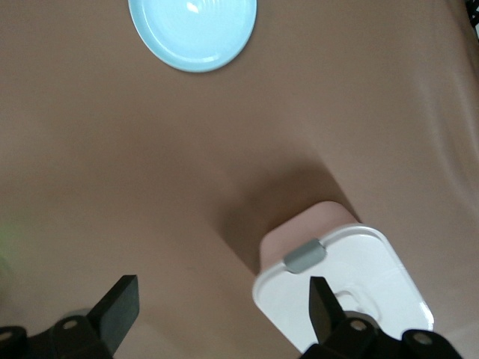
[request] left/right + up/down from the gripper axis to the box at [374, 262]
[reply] right 8.7 inches and down 3.6 inches
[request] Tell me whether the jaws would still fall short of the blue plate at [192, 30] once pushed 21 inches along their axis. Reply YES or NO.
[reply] NO
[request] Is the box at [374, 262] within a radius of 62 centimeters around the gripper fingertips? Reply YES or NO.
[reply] YES
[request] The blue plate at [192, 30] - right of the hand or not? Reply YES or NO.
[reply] NO
